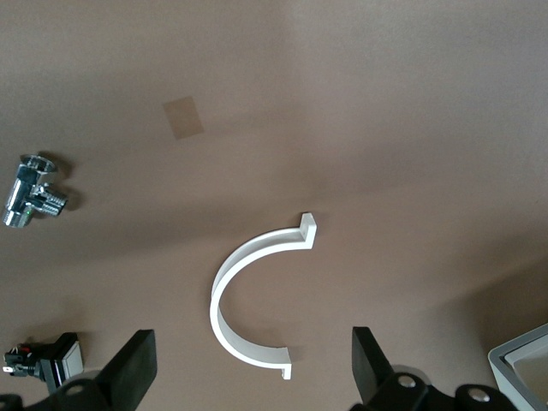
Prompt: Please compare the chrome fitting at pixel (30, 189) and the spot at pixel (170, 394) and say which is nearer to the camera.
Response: The chrome fitting at pixel (30, 189) sits closer.

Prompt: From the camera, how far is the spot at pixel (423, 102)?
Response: Around 28.8 cm.

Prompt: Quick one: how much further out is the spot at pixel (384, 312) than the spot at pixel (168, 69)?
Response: That's about 14.0 cm.

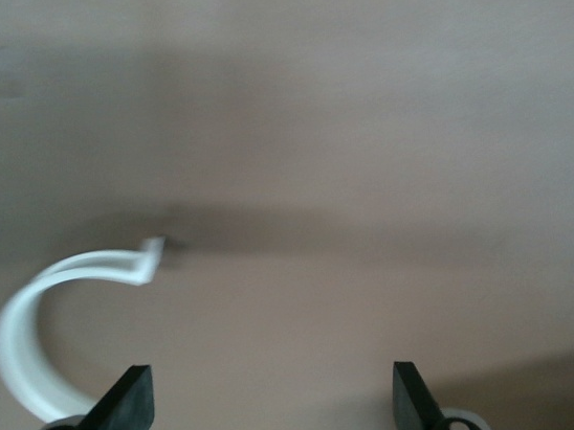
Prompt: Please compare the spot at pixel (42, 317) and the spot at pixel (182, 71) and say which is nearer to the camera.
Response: The spot at pixel (182, 71) sits closer.

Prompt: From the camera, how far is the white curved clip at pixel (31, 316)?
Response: Around 31.1 cm.

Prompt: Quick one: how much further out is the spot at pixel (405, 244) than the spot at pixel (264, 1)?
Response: That's about 6.2 cm.

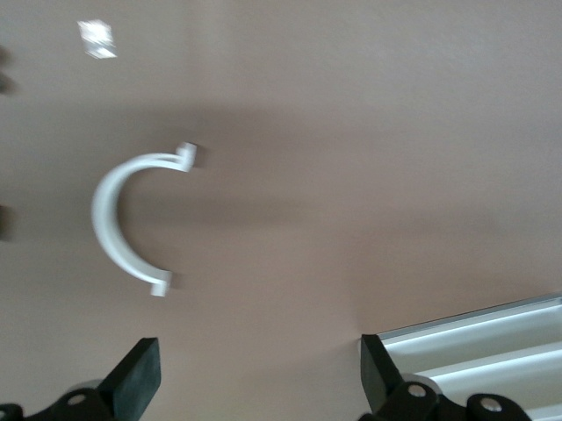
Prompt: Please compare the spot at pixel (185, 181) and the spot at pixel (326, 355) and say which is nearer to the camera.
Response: The spot at pixel (185, 181) sits closer.

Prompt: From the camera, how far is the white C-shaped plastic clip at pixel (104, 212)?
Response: Around 39.8 cm.

